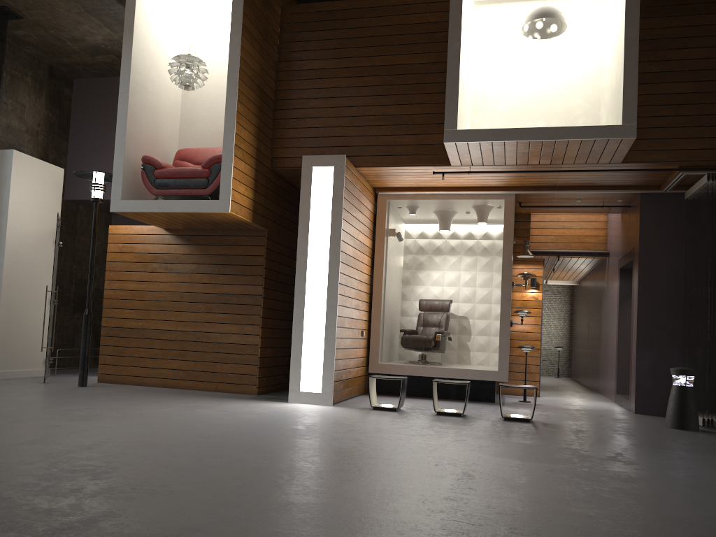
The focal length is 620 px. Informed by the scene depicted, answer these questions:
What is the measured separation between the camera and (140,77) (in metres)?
7.90

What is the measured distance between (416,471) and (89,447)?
224cm

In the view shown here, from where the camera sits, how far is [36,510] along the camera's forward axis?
9.18ft

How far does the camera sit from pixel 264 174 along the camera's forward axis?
820 centimetres

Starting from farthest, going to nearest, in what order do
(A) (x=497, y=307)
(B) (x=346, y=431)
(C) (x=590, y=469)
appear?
(A) (x=497, y=307)
(B) (x=346, y=431)
(C) (x=590, y=469)

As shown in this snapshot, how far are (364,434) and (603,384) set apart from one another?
24.2ft

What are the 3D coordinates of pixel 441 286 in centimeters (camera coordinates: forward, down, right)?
(1070, -23, 144)

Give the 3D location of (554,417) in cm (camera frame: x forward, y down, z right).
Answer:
(745, 142, 237)

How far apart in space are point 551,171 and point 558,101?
1348 millimetres

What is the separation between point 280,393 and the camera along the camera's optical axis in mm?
8632

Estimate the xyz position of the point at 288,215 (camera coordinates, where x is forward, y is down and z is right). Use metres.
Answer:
(9.12, -1.24, -1.02)

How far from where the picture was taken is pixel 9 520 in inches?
104

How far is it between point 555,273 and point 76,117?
33.8 feet

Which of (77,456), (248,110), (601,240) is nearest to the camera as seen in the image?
(77,456)

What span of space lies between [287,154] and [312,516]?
6.25m

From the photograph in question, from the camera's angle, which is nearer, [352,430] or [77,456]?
[77,456]

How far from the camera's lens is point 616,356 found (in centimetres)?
1002

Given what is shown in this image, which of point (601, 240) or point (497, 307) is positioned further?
point (601, 240)

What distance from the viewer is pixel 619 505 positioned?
11.2 feet

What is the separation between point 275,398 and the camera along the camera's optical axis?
785 centimetres

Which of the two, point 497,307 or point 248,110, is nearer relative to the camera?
point 248,110

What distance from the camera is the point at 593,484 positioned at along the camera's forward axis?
12.9ft

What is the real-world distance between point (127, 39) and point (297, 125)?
2335 mm
